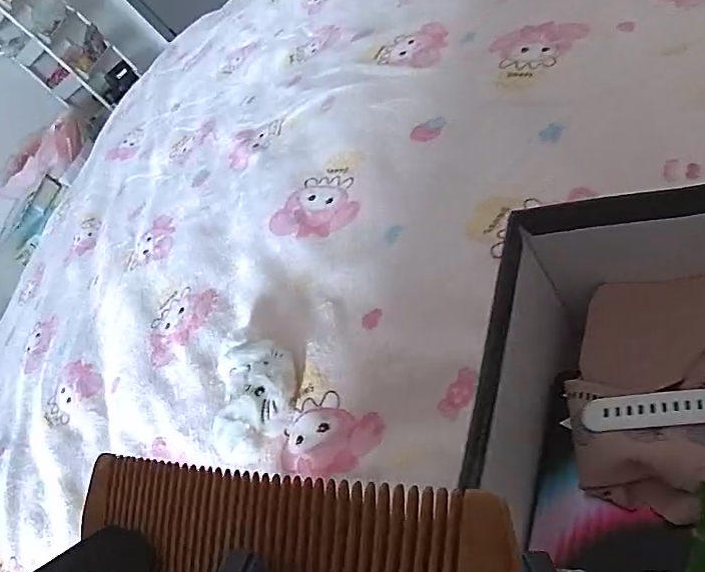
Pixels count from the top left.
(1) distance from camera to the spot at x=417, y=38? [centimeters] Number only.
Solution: 61.2
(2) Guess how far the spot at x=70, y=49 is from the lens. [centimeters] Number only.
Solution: 224.2
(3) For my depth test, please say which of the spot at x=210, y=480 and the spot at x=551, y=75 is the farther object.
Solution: spot at x=551, y=75
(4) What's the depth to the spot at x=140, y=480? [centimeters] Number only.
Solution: 13.7
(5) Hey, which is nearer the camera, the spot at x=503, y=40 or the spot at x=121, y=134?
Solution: spot at x=503, y=40
